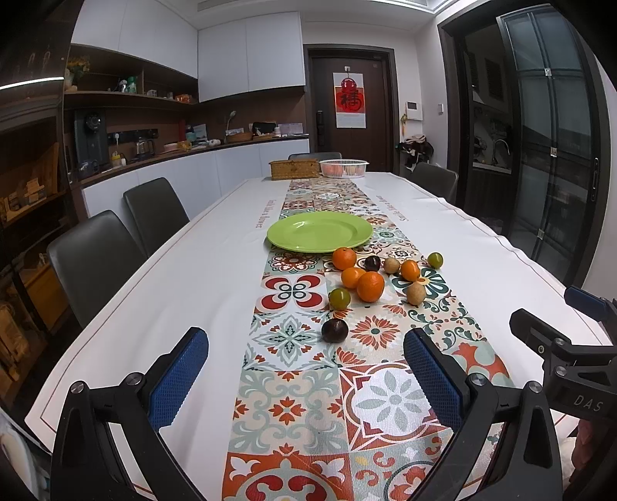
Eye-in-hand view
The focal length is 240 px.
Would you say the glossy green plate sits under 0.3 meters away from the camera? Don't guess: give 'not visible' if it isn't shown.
no

